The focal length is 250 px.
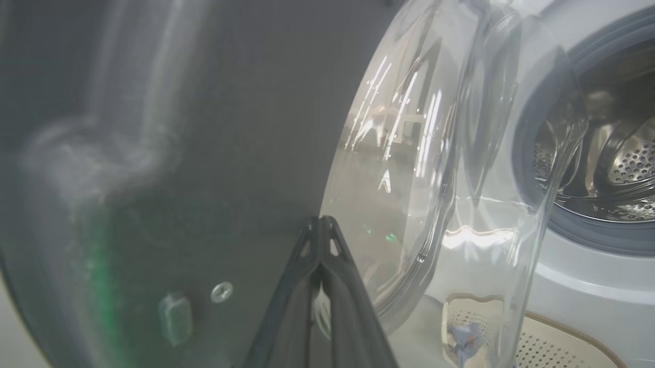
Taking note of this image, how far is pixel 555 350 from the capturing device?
0.44m

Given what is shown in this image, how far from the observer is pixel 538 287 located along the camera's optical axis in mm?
440

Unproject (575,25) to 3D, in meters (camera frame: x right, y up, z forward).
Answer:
(0.304, 0.187, 0.286)

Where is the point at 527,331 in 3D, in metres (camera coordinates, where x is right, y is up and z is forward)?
(0.386, -0.293, 0.464)

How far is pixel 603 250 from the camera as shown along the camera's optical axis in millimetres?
375

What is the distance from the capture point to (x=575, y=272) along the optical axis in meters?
0.41

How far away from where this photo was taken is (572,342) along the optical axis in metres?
0.42

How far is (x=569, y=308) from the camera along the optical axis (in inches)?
16.71

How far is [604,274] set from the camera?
385 mm

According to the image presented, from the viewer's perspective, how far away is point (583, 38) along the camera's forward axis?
287mm

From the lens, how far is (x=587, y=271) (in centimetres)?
39.7
